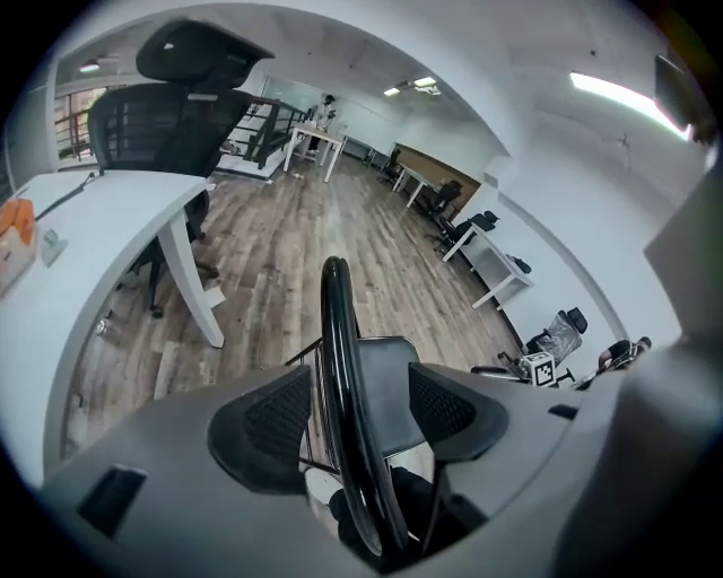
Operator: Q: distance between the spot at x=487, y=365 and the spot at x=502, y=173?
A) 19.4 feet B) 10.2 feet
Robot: B
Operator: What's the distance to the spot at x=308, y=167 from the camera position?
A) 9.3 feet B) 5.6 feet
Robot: A
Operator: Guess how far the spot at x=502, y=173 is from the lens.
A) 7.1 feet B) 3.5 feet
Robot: A
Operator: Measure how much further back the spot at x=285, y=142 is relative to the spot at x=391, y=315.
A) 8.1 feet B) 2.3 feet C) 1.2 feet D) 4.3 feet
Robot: D
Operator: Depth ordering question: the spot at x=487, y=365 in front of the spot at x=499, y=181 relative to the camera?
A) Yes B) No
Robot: A
